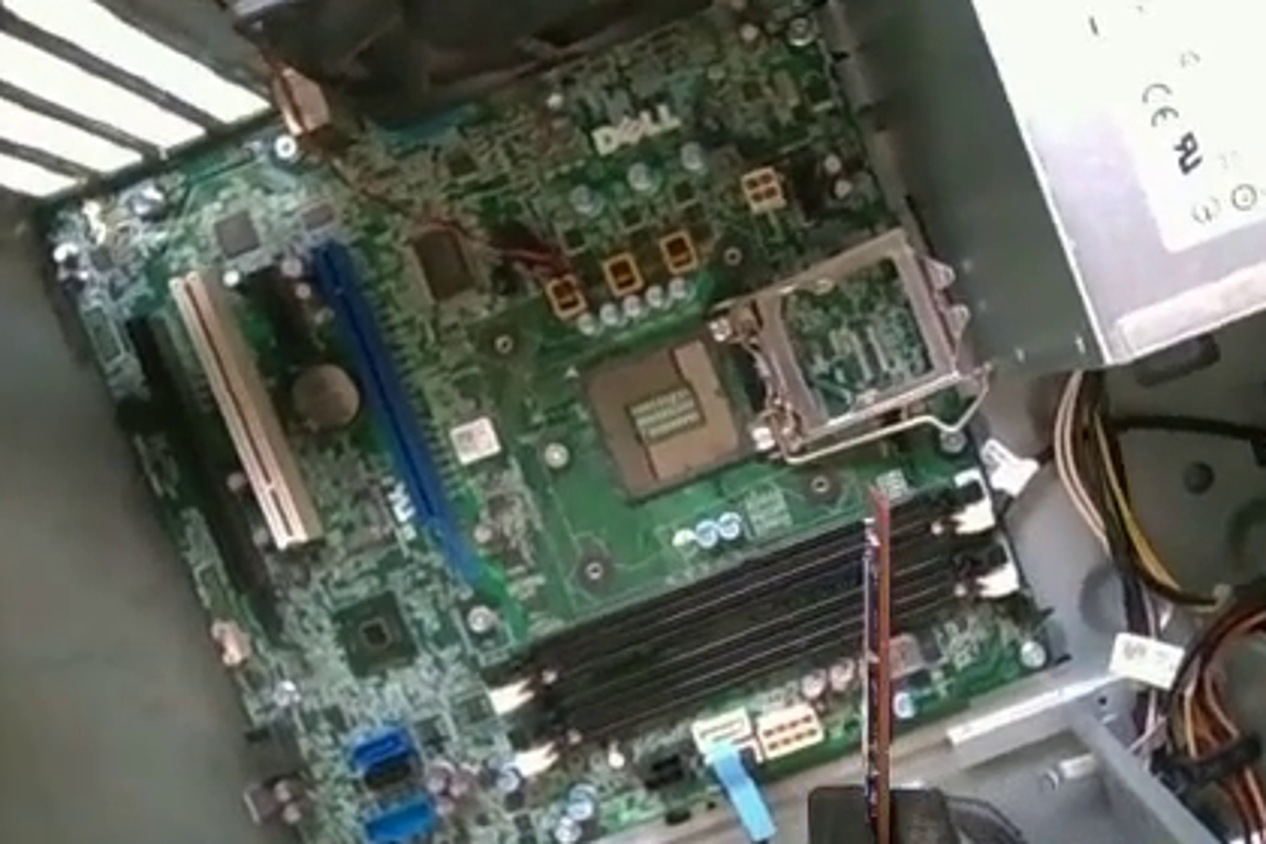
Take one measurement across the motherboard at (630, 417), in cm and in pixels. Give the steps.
Real span ≈ 24.6 cm
Edge pixels: (193, 575), (950, 302)
Span in the image = √((950 − 193)² + (575 − 302)²) = 805 px
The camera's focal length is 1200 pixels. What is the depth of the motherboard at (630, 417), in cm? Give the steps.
Depth = focal length × real span / span in the image = 1200 × 24.6 / 805 = 36.7 cm
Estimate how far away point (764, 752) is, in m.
0.364
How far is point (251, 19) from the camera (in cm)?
22.0
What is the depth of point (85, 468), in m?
0.344
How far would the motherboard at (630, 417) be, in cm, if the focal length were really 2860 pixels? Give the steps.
Depth = focal length × real span / span in the image = 2860 × 24.6 / 805 = 87.4 cm
